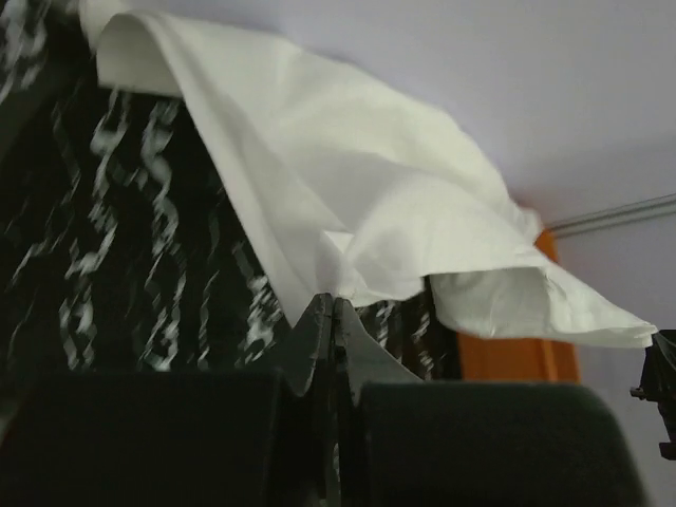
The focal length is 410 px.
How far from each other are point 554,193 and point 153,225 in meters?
0.66

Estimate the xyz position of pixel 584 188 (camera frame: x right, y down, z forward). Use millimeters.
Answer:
(421, -118, 701)

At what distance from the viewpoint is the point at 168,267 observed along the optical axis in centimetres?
32.9

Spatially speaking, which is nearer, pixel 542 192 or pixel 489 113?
pixel 489 113

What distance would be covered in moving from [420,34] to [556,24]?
115mm

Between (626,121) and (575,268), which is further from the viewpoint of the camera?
(575,268)

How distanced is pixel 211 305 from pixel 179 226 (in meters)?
0.07

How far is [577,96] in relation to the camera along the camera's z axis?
1.475 feet

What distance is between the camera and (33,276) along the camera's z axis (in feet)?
0.84

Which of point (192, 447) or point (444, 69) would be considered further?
point (444, 69)

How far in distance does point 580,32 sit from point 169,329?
16.92 inches

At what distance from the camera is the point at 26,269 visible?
0.833 feet

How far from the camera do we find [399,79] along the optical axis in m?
0.42

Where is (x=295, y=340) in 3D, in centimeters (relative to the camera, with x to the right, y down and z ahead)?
(-1.1, 2.0, 10.0)

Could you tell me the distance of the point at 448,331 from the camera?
71.6 centimetres

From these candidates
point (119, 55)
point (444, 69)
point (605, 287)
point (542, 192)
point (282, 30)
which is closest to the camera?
point (119, 55)

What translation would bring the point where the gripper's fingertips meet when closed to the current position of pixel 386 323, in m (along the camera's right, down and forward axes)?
(0.066, 0.072, 0.416)

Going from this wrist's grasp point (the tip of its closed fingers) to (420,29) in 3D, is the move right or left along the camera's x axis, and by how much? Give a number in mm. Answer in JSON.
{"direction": "right", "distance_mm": 73}

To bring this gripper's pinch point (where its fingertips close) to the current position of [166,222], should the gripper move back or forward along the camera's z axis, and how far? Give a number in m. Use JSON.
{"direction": "forward", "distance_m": 0.186}

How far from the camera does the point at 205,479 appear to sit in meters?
0.03

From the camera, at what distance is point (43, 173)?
0.27 metres

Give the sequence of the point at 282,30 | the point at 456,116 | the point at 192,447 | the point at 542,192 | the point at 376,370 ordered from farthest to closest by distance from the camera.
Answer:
1. the point at 542,192
2. the point at 456,116
3. the point at 282,30
4. the point at 376,370
5. the point at 192,447

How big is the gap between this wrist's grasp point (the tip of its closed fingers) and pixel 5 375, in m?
0.22

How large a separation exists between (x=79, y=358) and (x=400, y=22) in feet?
1.17

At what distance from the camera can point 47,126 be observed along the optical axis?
10.92 inches

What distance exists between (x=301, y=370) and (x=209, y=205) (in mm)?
318

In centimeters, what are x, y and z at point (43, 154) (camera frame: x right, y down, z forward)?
(-19.8, -6.9, 27.3)
